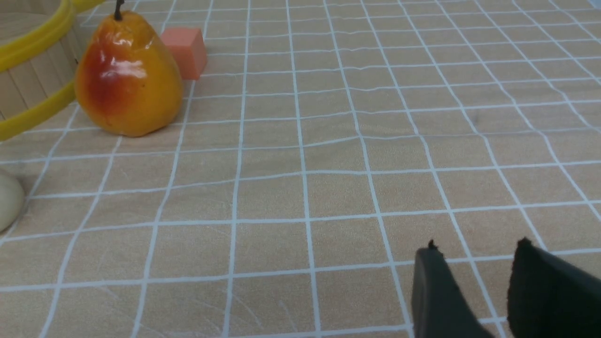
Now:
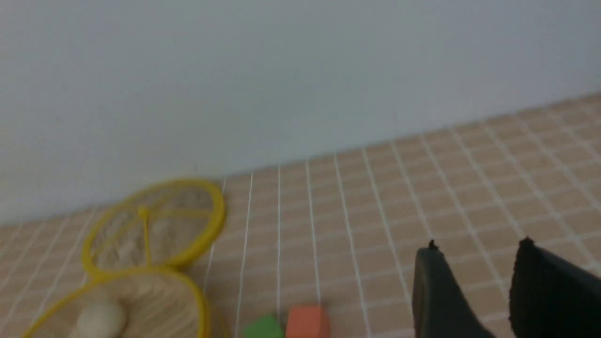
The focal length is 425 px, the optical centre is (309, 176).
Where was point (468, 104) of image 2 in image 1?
out of view
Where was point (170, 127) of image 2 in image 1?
out of view
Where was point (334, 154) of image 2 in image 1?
out of view
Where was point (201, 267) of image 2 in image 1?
out of view
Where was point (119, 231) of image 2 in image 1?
out of view
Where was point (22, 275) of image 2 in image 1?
out of view
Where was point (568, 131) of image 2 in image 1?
out of view
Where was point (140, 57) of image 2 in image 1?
out of view
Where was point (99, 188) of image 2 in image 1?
out of view
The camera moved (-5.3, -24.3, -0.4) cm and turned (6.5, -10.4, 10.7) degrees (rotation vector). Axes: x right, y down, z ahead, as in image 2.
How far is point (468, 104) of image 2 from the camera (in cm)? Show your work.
In image 1: out of view, so can't triangulate
Depth by eye ≈ 66.7 cm
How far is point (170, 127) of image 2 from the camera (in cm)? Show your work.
In image 1: out of view, so can't triangulate
Depth by eye ≈ 66.5 cm
